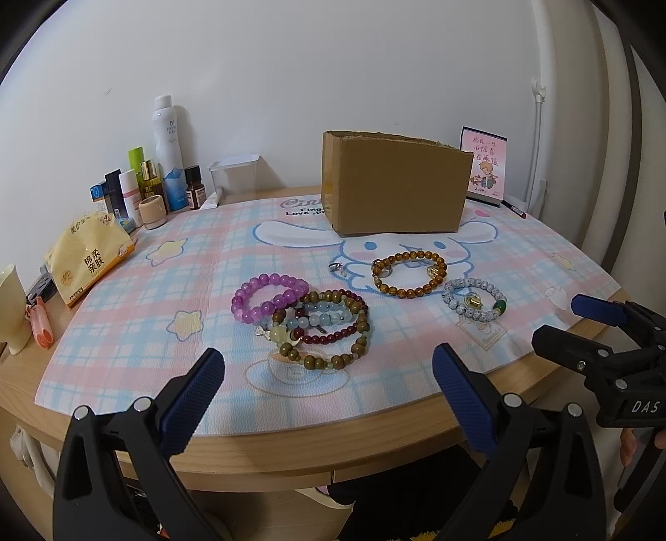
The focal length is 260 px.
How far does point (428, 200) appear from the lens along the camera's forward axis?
0.290 metres

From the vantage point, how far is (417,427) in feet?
0.409

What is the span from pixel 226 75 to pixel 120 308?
46.0 cm

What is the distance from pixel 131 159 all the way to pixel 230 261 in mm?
355

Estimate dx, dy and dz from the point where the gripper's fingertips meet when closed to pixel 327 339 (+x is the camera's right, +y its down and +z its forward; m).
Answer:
(-0.001, 0.007, 0.046)

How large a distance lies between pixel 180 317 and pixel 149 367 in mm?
56

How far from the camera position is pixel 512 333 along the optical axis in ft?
0.575

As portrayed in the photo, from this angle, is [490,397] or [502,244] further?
[502,244]

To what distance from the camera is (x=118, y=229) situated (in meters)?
0.258

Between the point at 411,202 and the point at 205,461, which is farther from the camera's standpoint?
the point at 411,202

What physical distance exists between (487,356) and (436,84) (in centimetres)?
59.5

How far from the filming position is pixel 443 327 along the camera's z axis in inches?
7.32

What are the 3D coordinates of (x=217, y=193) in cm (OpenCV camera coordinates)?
(-21.9, -16.7, 44.5)

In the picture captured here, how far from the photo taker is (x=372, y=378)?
153mm

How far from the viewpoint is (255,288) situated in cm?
22.4

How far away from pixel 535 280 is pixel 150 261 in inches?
18.94

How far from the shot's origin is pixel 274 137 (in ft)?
1.495

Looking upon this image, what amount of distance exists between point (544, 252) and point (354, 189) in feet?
1.026

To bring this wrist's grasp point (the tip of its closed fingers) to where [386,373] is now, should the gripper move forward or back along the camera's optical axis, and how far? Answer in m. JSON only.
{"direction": "forward", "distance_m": 0.026}

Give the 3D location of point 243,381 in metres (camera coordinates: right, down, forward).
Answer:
(-0.055, 0.065, 0.148)

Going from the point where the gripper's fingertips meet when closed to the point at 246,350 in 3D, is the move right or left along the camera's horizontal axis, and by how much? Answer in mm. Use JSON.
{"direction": "left", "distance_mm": 58}

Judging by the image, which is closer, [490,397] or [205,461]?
[490,397]

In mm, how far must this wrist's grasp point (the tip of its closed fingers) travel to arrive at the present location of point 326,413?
42

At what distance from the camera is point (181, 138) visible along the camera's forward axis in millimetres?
404

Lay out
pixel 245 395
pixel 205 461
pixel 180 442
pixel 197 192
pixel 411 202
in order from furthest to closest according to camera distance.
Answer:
pixel 197 192 → pixel 411 202 → pixel 245 395 → pixel 205 461 → pixel 180 442

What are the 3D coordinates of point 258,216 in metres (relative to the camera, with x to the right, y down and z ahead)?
(-0.106, -0.094, 0.365)

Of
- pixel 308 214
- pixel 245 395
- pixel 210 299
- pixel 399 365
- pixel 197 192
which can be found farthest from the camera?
pixel 197 192
